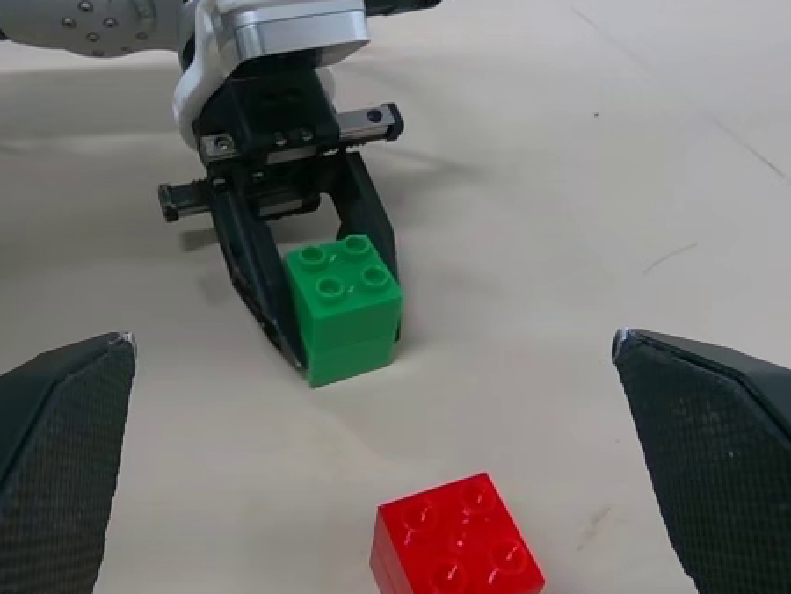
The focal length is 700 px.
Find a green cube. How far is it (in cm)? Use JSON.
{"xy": [347, 296], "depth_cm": 21.1}
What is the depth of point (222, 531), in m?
0.19
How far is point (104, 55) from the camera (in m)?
0.28
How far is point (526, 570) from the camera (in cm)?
15.9
